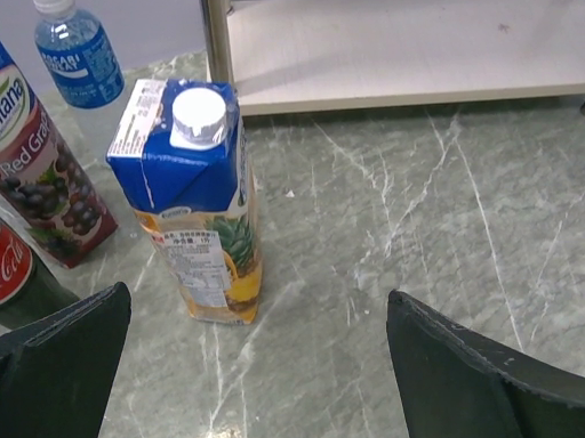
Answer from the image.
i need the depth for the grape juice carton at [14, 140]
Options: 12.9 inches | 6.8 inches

12.9 inches

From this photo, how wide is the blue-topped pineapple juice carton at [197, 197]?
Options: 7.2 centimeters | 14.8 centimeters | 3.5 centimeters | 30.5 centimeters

7.2 centimeters

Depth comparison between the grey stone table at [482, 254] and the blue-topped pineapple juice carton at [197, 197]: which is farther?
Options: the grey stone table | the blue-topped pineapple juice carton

the grey stone table

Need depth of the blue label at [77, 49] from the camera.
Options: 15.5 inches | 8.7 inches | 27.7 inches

15.5 inches

